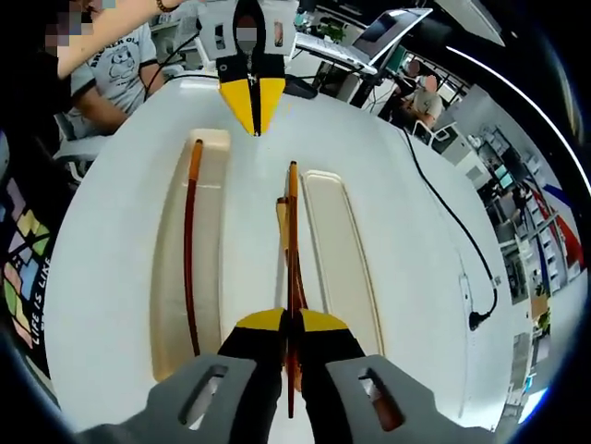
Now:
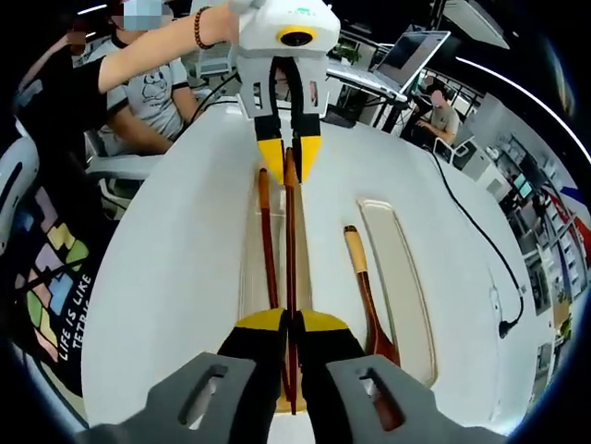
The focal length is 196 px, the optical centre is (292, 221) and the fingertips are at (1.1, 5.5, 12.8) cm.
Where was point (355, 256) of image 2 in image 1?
[284, 231]
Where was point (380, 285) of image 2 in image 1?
[315, 264]
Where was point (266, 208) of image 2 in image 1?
[193, 179]
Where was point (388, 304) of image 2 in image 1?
[322, 285]
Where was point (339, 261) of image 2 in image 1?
[269, 238]
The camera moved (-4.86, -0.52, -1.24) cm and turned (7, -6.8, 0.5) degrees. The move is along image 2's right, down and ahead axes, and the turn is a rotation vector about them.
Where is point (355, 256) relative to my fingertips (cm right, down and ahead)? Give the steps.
Match in image 1: (284, 231)
Lens distortion: too large to triangulate
Depth by eye ≈ 18.6 cm
Right of the camera ≈ 6.3 cm
Down from the camera ≈ 3.5 cm
Offset = (right, down, depth) - fingertips = (6.3, 3.5, 18.6) - (1.1, 5.5, 12.8) = (5.2, -2.0, 5.8) cm
Would closing now pinch that exact spot? no
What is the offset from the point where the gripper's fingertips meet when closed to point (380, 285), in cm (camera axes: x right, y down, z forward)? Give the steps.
Match in image 1: (315, 264)
Lens distortion: too large to triangulate
Depth by eye ≈ 17.6 cm
Right of the camera ≈ 8.9 cm
Down from the camera ≈ 6.5 cm
Offset = (right, down, depth) - fingertips = (8.9, 6.5, 17.6) - (1.1, 5.5, 12.8) = (7.8, 1.0, 4.8) cm
Would closing now pinch that exact spot? no
